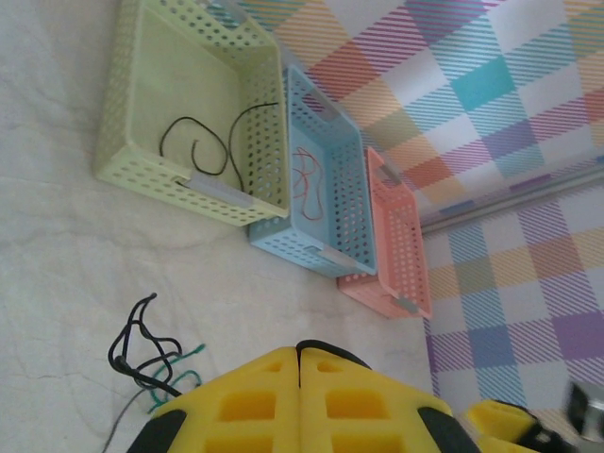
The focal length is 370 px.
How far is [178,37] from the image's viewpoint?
1.649 feet

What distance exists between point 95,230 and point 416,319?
72.0cm

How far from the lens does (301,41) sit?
577 millimetres

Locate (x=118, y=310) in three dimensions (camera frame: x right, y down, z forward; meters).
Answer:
(-0.161, 0.074, 0.333)

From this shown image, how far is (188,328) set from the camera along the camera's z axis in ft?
1.256

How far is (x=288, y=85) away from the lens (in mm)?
538

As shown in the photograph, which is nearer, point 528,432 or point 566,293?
point 528,432

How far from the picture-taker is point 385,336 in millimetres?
709

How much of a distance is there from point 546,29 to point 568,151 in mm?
334

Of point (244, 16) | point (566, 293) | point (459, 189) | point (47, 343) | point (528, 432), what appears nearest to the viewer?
point (47, 343)

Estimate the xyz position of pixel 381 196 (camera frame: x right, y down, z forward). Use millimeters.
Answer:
(194, -71, 845)

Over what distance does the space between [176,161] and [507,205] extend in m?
0.816

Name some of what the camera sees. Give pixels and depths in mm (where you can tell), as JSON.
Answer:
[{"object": "blue basket", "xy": [302, 251], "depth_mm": 505}, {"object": "red cable", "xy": [307, 184]}, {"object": "curled black cable", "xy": [193, 120]}, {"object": "green basket", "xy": [189, 184], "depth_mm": 343}]

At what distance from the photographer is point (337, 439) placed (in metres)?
0.057

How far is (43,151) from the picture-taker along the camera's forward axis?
0.323m

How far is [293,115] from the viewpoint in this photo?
0.649 meters

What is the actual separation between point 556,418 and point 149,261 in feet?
2.656

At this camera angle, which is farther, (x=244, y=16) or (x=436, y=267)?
(x=436, y=267)
